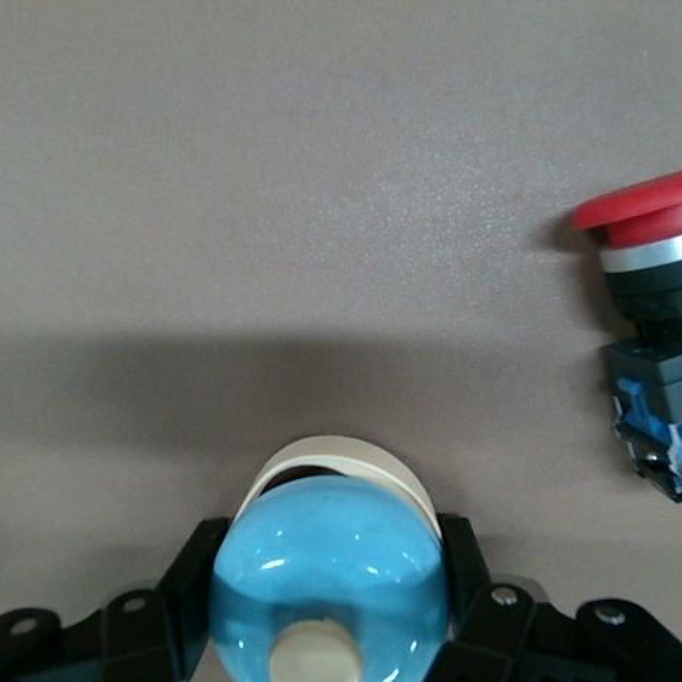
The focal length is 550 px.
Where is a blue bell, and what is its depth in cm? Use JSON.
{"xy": [330, 593], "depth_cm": 11.3}
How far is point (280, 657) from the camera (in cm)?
10.8
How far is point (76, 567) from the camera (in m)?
0.149
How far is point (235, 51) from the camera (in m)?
0.137
